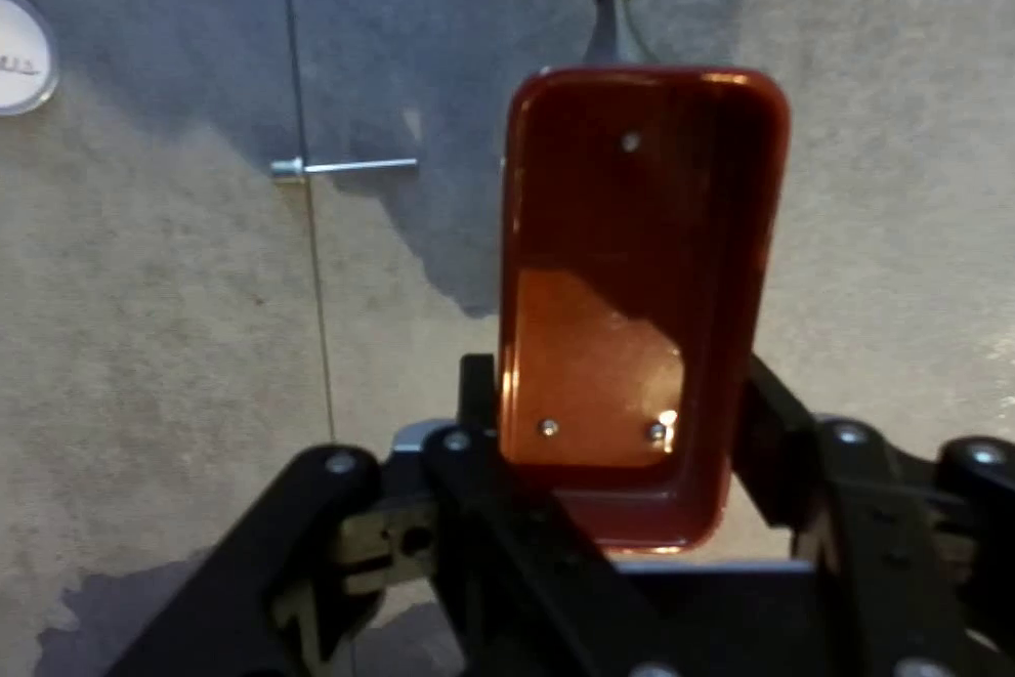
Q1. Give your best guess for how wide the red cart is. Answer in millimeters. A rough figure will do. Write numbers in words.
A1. Forty-eight millimetres

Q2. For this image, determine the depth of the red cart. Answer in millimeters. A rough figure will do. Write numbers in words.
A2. One hundred forty-one millimetres

